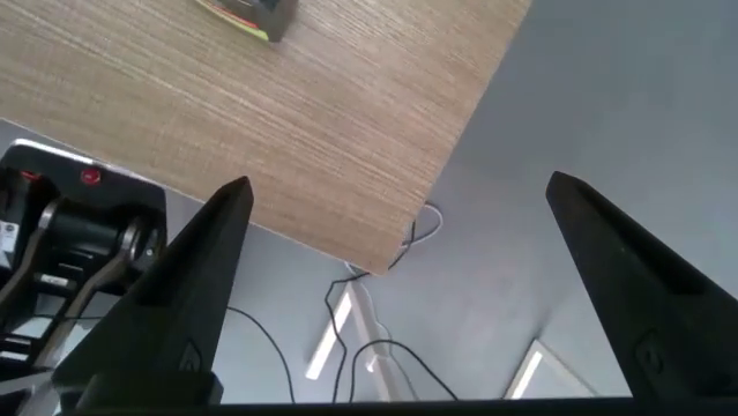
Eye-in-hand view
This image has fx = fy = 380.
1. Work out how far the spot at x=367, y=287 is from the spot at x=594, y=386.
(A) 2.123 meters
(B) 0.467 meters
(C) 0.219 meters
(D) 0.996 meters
(D) 0.996 meters
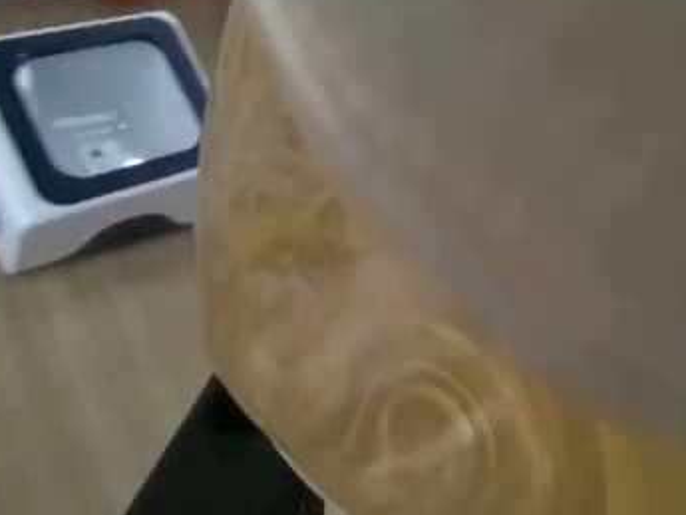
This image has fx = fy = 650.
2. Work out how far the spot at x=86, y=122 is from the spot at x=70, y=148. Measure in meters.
0.014 meters
